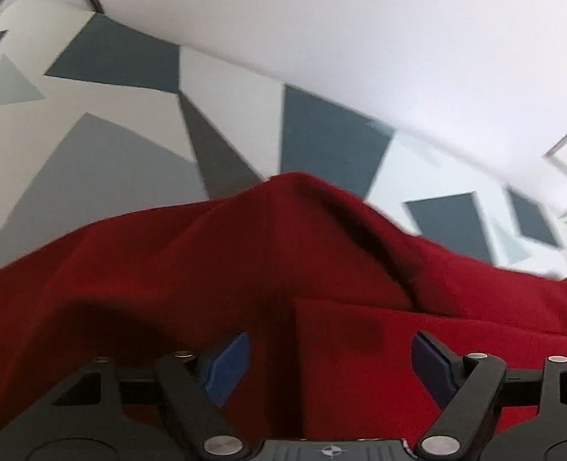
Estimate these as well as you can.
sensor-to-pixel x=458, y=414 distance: 6 cm.
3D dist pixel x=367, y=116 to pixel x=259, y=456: 32 cm.
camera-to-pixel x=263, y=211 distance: 19 cm.
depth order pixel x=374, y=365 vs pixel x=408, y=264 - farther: Pixel x=408, y=264.
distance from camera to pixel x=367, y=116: 33 cm.
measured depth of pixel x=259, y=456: 6 cm.
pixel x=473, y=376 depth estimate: 8 cm.
